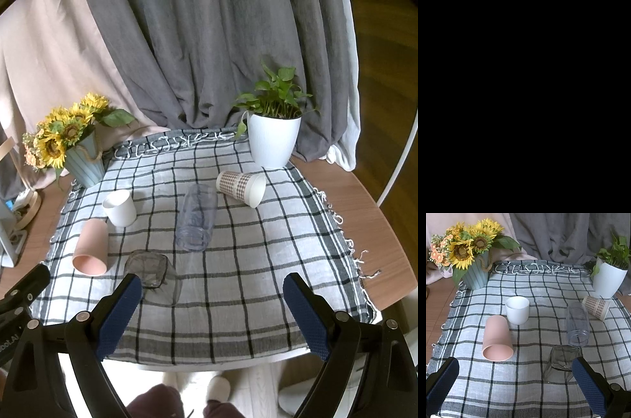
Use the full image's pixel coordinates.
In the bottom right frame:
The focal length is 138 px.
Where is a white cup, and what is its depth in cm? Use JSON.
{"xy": [517, 310], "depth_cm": 37.0}
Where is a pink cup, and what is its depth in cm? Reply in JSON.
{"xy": [496, 338], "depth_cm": 30.9}
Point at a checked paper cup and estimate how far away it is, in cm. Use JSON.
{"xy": [596, 306], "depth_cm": 39.9}
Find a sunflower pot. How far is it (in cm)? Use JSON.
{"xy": [474, 274], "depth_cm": 49.1}
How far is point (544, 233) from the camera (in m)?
0.488
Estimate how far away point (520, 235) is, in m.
0.574
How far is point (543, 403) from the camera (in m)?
0.266
